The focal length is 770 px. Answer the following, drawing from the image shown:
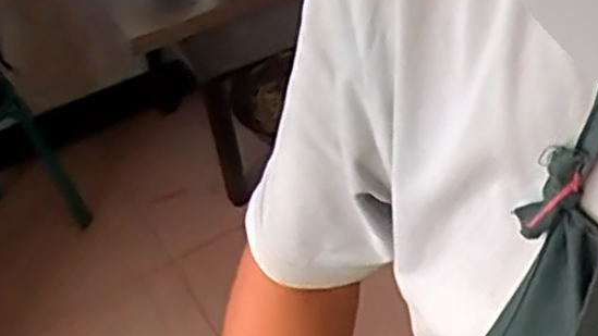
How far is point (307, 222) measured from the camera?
402 mm

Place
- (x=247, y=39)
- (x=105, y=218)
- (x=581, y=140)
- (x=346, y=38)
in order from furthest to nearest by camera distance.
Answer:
(x=105, y=218)
(x=247, y=39)
(x=346, y=38)
(x=581, y=140)

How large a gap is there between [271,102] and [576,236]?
1.968 metres

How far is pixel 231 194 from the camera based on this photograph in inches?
75.22

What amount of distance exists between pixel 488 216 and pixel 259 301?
0.775ft

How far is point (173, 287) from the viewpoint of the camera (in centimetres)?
178.1

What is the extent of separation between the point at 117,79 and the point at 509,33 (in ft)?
6.646

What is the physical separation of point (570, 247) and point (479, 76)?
2.65 inches

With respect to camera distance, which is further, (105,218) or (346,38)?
(105,218)

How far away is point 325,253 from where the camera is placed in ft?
1.361

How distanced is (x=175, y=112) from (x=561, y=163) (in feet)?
6.530

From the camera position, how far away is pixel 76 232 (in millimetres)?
1936

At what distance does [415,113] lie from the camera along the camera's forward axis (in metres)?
0.298

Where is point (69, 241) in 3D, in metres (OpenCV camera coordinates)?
(-0.556, 0.177, 1.909)

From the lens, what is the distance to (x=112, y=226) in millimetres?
1875

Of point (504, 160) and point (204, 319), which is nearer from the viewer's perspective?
point (504, 160)

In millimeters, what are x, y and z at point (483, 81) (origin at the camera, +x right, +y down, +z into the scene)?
(66, -31, 272)

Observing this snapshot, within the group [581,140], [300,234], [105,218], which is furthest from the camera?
[105,218]

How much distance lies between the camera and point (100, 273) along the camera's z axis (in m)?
1.759

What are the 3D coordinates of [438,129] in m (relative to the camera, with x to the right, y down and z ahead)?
(0.054, -0.015, 0.294)

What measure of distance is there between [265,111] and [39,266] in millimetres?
722

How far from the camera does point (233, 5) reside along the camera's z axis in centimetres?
164.6

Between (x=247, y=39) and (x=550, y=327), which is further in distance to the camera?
(x=247, y=39)
